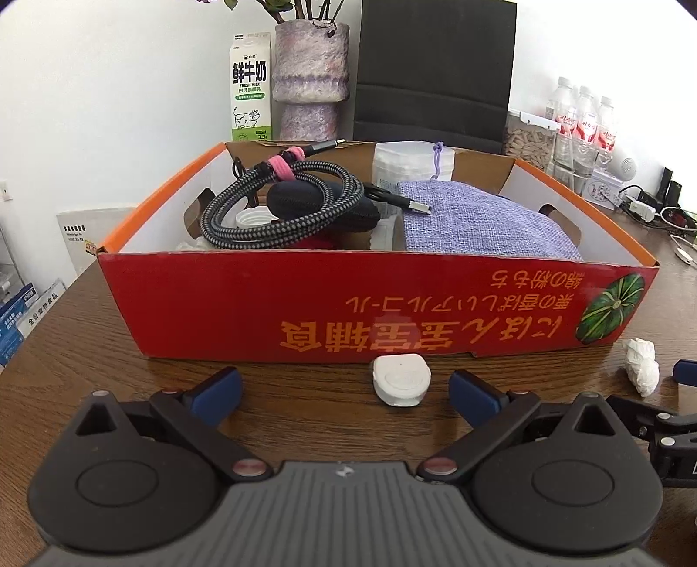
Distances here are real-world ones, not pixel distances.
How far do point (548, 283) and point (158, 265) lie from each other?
18.1cm

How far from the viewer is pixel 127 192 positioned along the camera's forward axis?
28.03 inches

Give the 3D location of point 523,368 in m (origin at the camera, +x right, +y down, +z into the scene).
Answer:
(0.106, 0.046, 0.170)

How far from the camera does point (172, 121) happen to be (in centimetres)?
59.8

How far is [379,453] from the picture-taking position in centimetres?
13.2

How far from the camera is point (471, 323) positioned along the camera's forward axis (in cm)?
15.3

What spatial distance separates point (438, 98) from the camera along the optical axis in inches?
17.69

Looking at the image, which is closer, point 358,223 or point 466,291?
point 466,291

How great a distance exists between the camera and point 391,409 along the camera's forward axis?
151 millimetres

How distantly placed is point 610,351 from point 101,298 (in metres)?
0.393

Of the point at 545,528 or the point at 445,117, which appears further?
the point at 445,117

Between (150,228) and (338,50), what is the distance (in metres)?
0.456

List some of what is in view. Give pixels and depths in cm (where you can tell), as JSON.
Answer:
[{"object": "coiled braided cable", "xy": [277, 233]}, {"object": "clear plastic tub", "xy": [412, 162]}, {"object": "purple cloth pouch", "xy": [475, 218], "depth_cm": 18.4}, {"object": "small white cap", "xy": [401, 380], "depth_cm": 14.9}]

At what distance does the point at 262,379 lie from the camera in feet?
0.529

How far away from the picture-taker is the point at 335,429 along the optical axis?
14.1 cm

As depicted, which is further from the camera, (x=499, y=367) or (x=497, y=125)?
(x=497, y=125)

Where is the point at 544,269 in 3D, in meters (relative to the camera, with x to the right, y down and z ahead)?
(0.093, -0.010, 0.133)

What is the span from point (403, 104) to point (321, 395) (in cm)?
48.2
